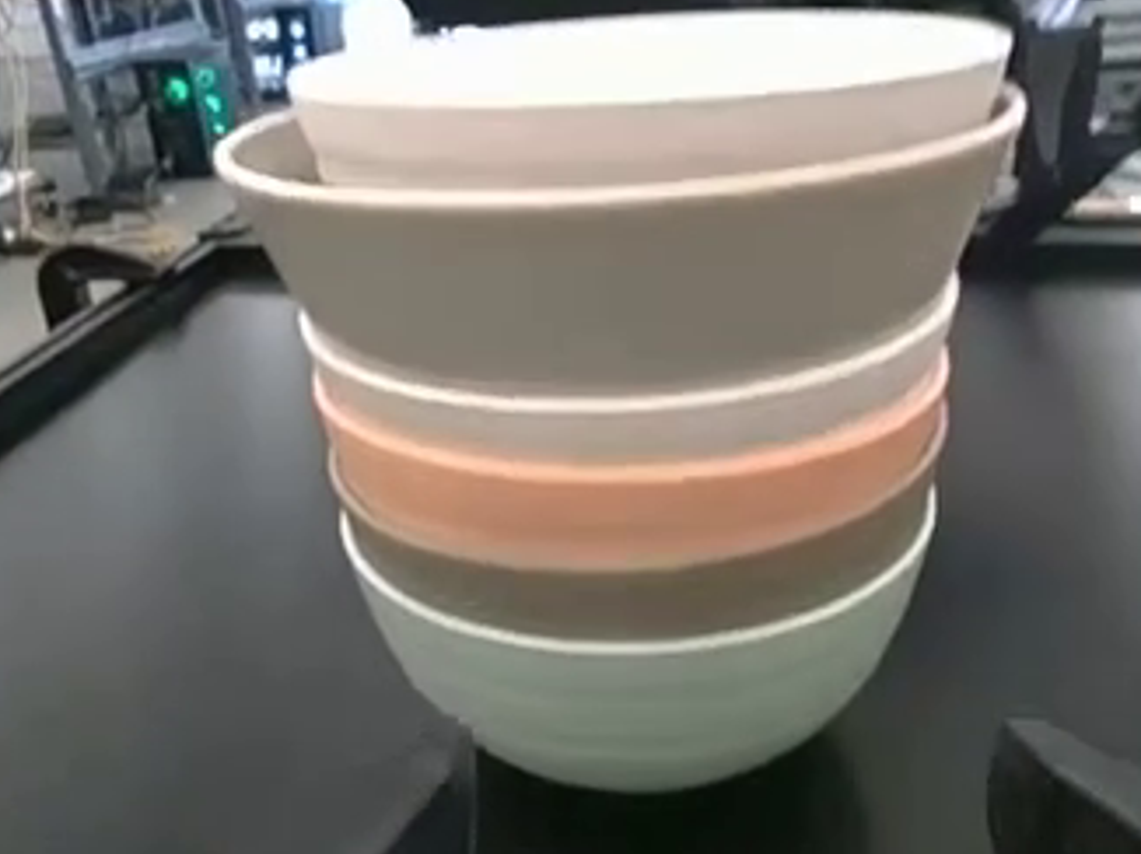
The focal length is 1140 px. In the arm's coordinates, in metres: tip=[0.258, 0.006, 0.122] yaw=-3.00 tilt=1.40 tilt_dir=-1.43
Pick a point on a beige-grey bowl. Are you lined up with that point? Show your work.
Beige-grey bowl: pixel (628, 260)
Spot straight below the gripper: below the picture
Gap right in the picture ≈ -0.010 m
Gap up in the picture ≈ 0.105 m
Picture right, in the arm's axes = (cos(yaw), sin(yaw)) = (cos(-3.00), sin(-3.00)) = (-0.990, -0.141)
Picture up, in the arm's axes = (-sin(yaw), cos(yaw)) = (0.141, -0.990)
Move = gap right * picture right + gap up * picture up = -0.010 * (-0.990, -0.141) + 0.105 * (0.141, -0.990) = (0.025, -0.103) m
New position = tip + move = (0.258, 0.006) + (0.025, -0.103) = (0.283, -0.097) m
Distance to move = sqrt(0.025^2 + (-0.103)^2) = 0.106 m
Lined up (within 0.02 m)? 0.106 >= 0.02, so no
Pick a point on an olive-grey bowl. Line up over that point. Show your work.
Olive-grey bowl: pixel (628, 582)
Spot straight below the gripper: below the picture
Gap right in the picture ≈ -0.012 m
Gap up in the picture ≈ 0.111 m
Picture right, in the arm's axes = (cos(yaw), sin(yaw)) = (cos(-3.00), sin(-3.00)) = (-0.990, -0.141)
Picture up, in the arm's axes = (-sin(yaw), cos(yaw)) = (0.141, -0.990)
Move = gap right * picture right + gap up * picture up = -0.012 * (-0.990, -0.141) + 0.111 * (0.141, -0.990) = (0.028, -0.108) m
New position = tip + move = (0.258, 0.006) + (0.028, -0.108) = (0.286, -0.102) m
Distance to move = sqrt(0.028^2 + (-0.108)^2) = 0.112 m
Lined up already (within 0.02 m)? 0.112 >= 0.02, so no
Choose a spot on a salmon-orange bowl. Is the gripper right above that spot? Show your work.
Salmon-orange bowl: pixel (628, 488)
Spot straight below the gripper: below the picture
Gap right in the picture ≈ -0.012 m
Gap up in the picture ≈ 0.110 m
Picture right, in the arm's axes = (cos(yaw), sin(yaw)) = (cos(-3.00), sin(-3.00)) = (-0.990, -0.141)
Picture up, in the arm's axes = (-sin(yaw), cos(yaw)) = (0.141, -0.990)
Move = gap right * picture right + gap up * picture up = -0.012 * (-0.990, -0.141) + 0.110 * (0.141, -0.990) = (0.027, -0.107) m
New position = tip + move = (0.258, 0.006) + (0.027, -0.107) = (0.285, -0.101) m
Distance to move = sqrt(0.027^2 + (-0.107)^2) = 0.110 m
Lined up (within 0.02 m)? 0.110 >= 0.02, so no
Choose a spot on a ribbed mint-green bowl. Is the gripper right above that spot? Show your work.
Ribbed mint-green bowl: pixel (628, 701)
Spot straight below the gripper: below the picture
Gap right in the picture ≈ -0.013 m
Gap up in the picture ≈ 0.112 m
Picture right, in the arm's axes = (cos(yaw), sin(yaw)) = (cos(-3.00), sin(-3.00)) = (-0.990, -0.141)
Picture up, in the arm's axes = (-sin(yaw), cos(yaw)) = (0.141, -0.990)
Move = gap right * picture right + gap up * picture up = -0.013 * (-0.990, -0.141) + 0.112 * (0.141, -0.990) = (0.029, -0.109) m
New position = tip + move = (0.258, 0.006) + (0.029, -0.109) = (0.287, -0.103) m
Distance to move = sqrt(0.029^2 + (-0.109)^2) = 0.113 m
Lined up (within 0.02 m)? 0.113 >= 0.02, so no
